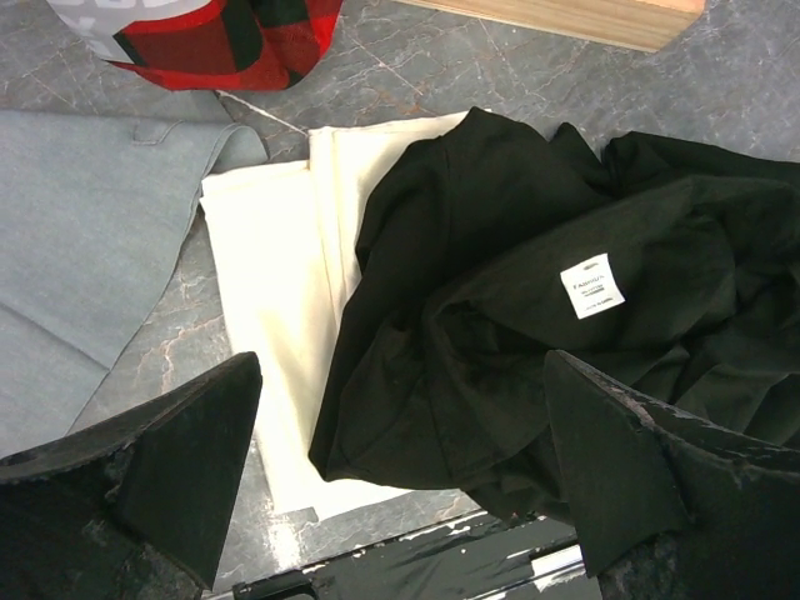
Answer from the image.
- the black fabric located at (488, 209) depth along approach from fingertips: 15.0 centimetres
- TCP to the white label along tool axis: 11.2 centimetres
- the black fabric located at (488, 209) side-to-side offset from the fingertips: 5.2 centimetres right
- lateral correction for the cream cloth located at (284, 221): left
- fingers to the cream cloth forward along the gripper's pointing direction: 16.4 centimetres
